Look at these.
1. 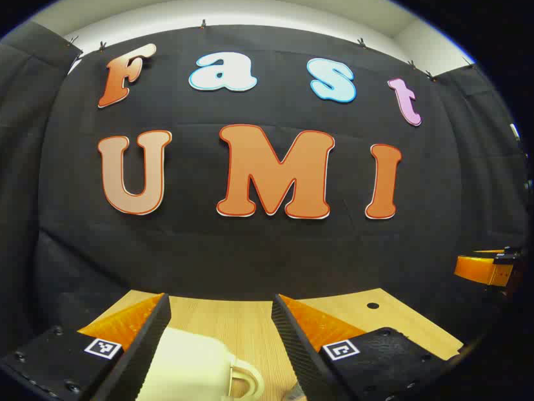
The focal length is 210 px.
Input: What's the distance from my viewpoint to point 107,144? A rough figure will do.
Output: The depth of point 107,144 is 572 millimeters.
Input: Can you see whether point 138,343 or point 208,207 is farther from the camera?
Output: From the camera's viewpoint, the farther of point 138,343 and point 208,207 is point 208,207.
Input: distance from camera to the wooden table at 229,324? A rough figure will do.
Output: The range from the camera to the wooden table at 229,324 is 538 millimeters.
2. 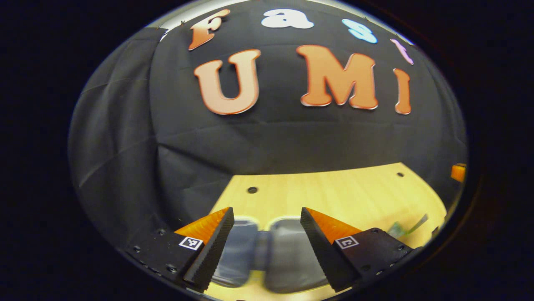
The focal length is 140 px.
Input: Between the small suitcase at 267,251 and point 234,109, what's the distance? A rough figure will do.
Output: The segment joining the small suitcase at 267,251 and point 234,109 has a length of 583 millimeters.
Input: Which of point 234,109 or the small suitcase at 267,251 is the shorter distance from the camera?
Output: From the camera's viewpoint, the closer of point 234,109 and the small suitcase at 267,251 is the small suitcase at 267,251.
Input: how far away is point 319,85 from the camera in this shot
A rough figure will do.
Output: Relative to the camera, point 319,85 sits at a depth of 439 millimeters.
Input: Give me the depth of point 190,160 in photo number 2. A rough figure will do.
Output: The distance from the camera to point 190,160 in photo number 2 is 679 millimeters.
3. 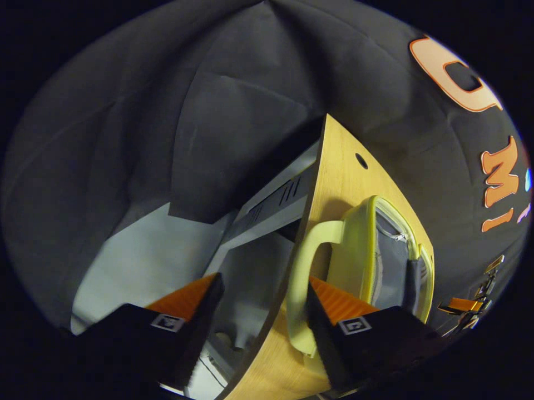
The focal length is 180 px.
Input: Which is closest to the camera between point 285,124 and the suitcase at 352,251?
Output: Measured from the camera, the closer of point 285,124 and the suitcase at 352,251 is the suitcase at 352,251.
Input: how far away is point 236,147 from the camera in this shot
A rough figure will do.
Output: In camera coordinates, point 236,147 has a depth of 597 millimeters.
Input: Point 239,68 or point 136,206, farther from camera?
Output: Of the two, point 239,68 and point 136,206, the farther is point 136,206.
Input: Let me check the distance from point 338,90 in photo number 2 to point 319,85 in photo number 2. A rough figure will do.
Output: In the real scene, point 338,90 in photo number 2 and point 319,85 in photo number 2 are separated by 86 millimeters, point to point.
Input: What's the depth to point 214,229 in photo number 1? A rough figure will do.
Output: Measured from the camera, point 214,229 in photo number 1 is 680 millimeters away.
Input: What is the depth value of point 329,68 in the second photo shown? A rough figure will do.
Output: The distance between the camera and point 329,68 in the second photo shown comes out to 381 millimeters.
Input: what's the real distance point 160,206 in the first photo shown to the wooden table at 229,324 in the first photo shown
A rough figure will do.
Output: distance from point 160,206 in the first photo shown to the wooden table at 229,324 in the first photo shown is roughly 512 millimeters
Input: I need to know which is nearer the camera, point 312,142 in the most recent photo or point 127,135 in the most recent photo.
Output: Comparing how far point 312,142 in the most recent photo and point 127,135 in the most recent photo are from the camera, the nearer is point 127,135 in the most recent photo.
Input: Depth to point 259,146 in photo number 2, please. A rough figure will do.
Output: Seen from the camera, point 259,146 in photo number 2 lies at a depth of 630 millimeters.
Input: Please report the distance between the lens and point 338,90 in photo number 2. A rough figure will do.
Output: Relative to the camera, point 338,90 in photo number 2 sits at a depth of 429 millimeters.
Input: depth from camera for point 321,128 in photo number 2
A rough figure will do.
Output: Point 321,128 in photo number 2 sits 556 millimeters from the camera.
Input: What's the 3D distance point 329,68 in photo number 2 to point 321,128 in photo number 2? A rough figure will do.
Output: A string stretched from point 329,68 in photo number 2 to point 321,128 in photo number 2 would measure 306 millimeters.
